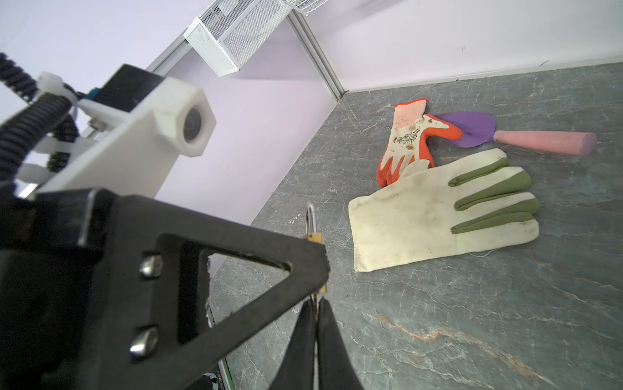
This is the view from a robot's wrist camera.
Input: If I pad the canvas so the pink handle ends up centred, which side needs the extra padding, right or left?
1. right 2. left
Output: 1
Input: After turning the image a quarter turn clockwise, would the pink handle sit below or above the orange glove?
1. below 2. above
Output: 1
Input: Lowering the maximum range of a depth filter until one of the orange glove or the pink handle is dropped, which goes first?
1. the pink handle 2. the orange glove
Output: 2
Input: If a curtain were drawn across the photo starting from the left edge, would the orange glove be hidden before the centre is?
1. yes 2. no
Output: 2
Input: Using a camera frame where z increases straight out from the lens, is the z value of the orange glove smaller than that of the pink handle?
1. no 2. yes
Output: 1
